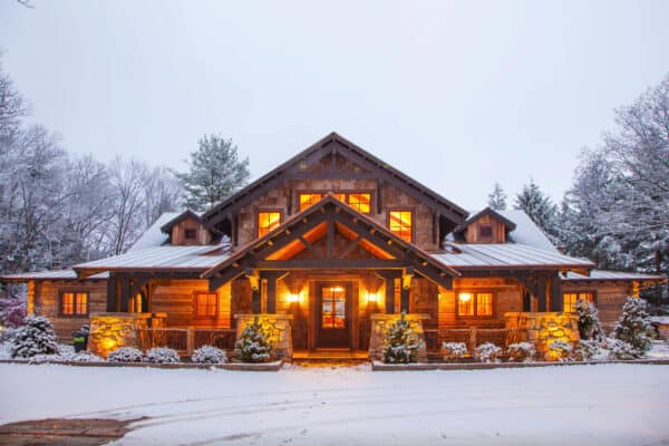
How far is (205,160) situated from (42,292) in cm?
2118

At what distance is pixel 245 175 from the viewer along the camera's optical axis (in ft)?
137

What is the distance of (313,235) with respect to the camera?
15914 millimetres

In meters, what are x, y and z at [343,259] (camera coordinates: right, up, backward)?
(0.27, -1.03, -14.41)

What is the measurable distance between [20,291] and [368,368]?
932 inches

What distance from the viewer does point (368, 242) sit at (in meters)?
14.4

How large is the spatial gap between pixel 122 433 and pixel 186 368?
5.37 m

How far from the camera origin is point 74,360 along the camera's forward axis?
45.2 ft

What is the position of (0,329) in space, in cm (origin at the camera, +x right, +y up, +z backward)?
(-1385, -442, -2102)

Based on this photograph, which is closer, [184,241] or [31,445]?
[31,445]

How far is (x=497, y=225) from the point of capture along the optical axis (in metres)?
20.0

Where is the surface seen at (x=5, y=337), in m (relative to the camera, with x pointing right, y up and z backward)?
(-13.56, -4.70, -20.86)

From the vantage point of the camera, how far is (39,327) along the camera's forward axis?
14.9 meters

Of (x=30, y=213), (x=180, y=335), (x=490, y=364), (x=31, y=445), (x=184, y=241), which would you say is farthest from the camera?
(x=30, y=213)

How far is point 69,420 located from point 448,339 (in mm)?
10728

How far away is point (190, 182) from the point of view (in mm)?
40281

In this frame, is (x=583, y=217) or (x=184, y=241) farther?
(x=583, y=217)

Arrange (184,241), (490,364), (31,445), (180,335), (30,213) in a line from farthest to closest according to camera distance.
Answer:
1. (30,213)
2. (184,241)
3. (180,335)
4. (490,364)
5. (31,445)

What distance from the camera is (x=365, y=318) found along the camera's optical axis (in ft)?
57.6

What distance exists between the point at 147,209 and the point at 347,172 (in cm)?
2648

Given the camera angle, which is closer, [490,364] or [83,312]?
[490,364]

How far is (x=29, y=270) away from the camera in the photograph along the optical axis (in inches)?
1145

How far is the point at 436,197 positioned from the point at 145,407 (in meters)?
12.1
